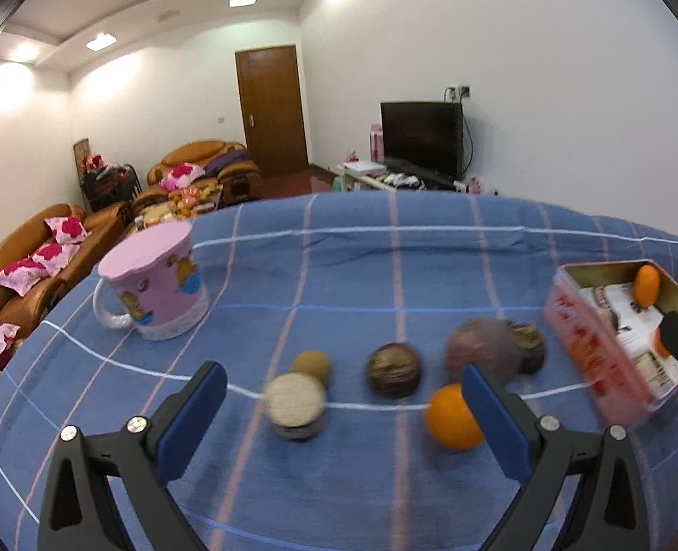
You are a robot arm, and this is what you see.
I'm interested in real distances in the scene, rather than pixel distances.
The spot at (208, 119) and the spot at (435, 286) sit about 421.4 cm from each other.
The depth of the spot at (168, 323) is 21.9 cm.
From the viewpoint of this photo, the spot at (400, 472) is 12.2 cm away.
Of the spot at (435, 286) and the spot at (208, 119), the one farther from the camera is the spot at (208, 119).
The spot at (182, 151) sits 306.6 cm from the camera.
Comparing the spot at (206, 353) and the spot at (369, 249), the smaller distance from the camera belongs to the spot at (206, 353).
